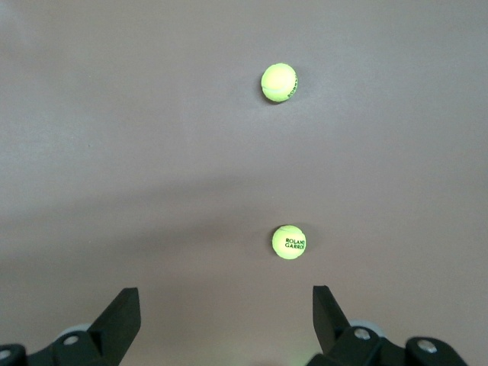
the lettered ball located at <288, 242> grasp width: 2.7 inches
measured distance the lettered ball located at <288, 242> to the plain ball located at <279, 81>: 11.9 inches
